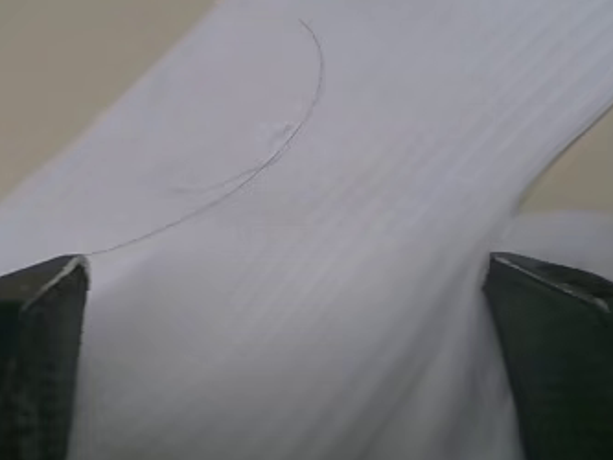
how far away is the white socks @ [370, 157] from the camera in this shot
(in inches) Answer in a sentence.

In camera coordinates, the white socks @ [370, 157] have a depth of 4.9 inches.

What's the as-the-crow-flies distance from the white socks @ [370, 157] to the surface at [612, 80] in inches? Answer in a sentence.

The real-world distance between the white socks @ [370, 157] and the surface at [612, 80] is approximately 1.7 inches.

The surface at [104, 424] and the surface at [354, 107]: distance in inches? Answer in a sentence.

The real-world distance between the surface at [104, 424] and the surface at [354, 107] is approximately 2.8 inches.

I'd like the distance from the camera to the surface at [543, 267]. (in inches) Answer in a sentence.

The camera's distance to the surface at [543, 267] comes out to 3.6 inches.

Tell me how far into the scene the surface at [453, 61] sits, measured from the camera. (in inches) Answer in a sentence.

The camera's distance to the surface at [453, 61] comes out to 5.3 inches.

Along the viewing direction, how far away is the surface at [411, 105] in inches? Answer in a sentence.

The surface at [411, 105] lies at roughly 5.1 inches from the camera.

